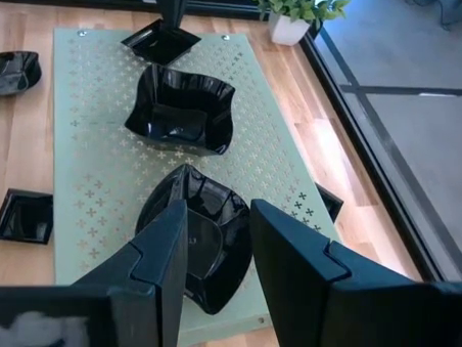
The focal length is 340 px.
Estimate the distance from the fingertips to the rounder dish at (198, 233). About 136mm from the rounder dish at (198, 233).
